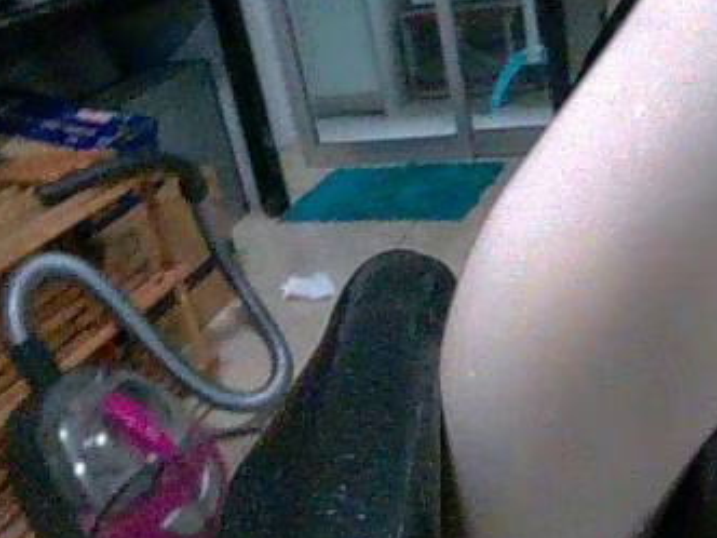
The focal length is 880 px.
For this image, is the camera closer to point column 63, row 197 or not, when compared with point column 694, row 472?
no
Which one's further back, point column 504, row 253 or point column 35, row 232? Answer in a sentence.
Out of point column 504, row 253 and point column 35, row 232, the one further from the camera is point column 35, row 232.
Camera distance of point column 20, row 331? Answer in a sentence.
The range from the camera to point column 20, row 331 is 106.2 cm.
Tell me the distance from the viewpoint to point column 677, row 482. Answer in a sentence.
Measured from the camera, point column 677, row 482 is 6.4 cm away.
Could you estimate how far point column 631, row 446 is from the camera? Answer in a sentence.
The camera is separated from point column 631, row 446 by 6.2 cm.
